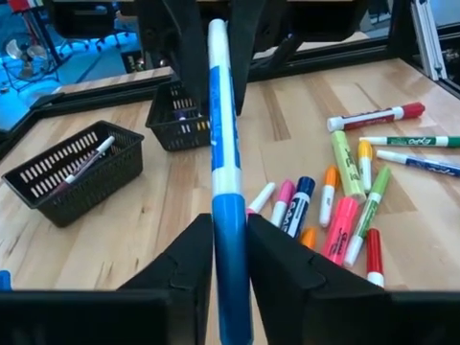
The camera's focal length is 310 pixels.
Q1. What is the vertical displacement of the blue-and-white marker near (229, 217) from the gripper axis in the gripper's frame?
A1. up: 0.9 cm

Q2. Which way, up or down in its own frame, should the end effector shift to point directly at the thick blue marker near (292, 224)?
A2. down

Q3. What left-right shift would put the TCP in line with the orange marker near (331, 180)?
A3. right: 12.5 cm

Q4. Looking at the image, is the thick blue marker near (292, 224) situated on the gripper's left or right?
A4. right

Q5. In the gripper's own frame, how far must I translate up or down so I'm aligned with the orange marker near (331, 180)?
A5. down: 6.2 cm

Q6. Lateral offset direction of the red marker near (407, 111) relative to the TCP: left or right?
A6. right

